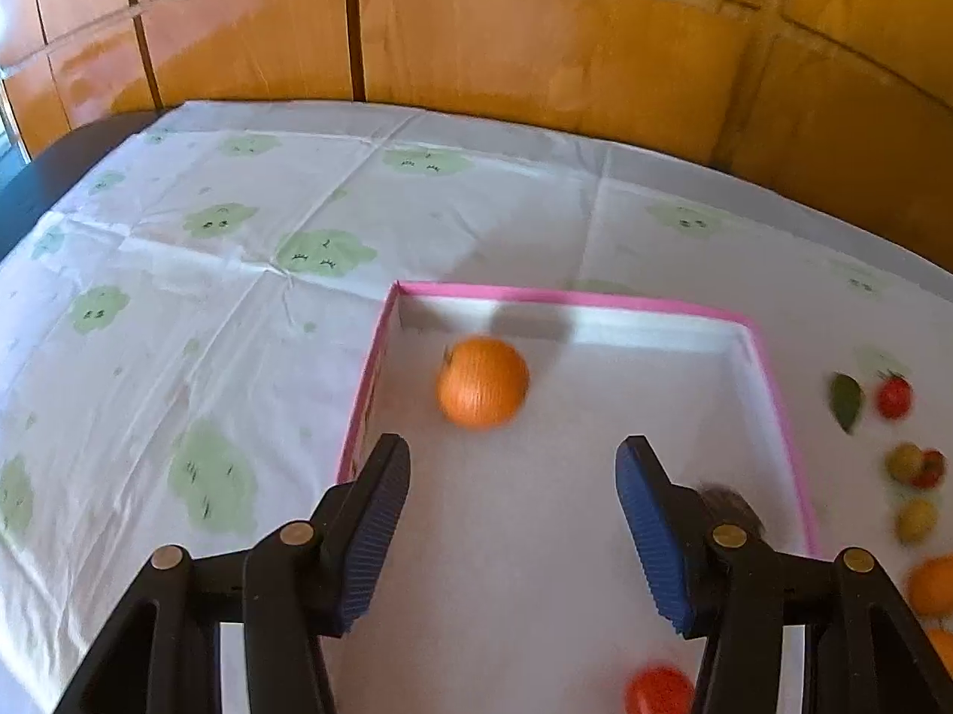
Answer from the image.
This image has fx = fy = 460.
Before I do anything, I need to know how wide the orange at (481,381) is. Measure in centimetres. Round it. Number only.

4

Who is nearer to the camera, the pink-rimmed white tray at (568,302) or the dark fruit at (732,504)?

dark fruit

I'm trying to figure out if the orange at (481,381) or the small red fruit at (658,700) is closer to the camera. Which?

small red fruit

